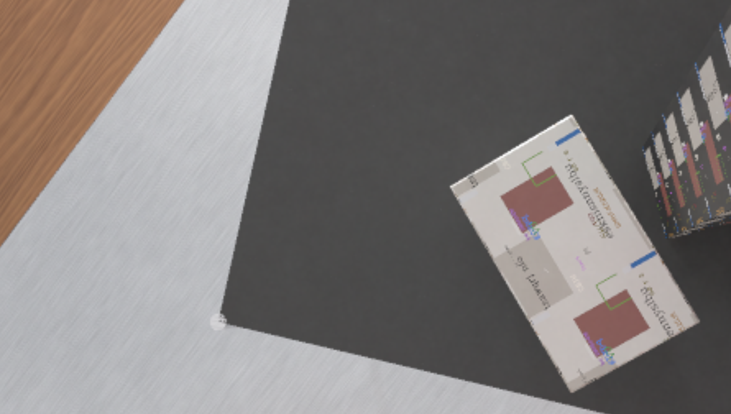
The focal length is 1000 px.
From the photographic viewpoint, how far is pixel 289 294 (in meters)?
0.591

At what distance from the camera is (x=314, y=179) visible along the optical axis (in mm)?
594

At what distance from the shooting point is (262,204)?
599 millimetres

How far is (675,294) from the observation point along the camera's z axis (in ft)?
1.275

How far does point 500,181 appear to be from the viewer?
405 millimetres

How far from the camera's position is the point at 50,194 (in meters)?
1.143

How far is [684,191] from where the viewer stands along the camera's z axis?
0.448 metres

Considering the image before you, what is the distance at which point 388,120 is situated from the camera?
1.933 ft

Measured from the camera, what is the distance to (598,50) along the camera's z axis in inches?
22.44
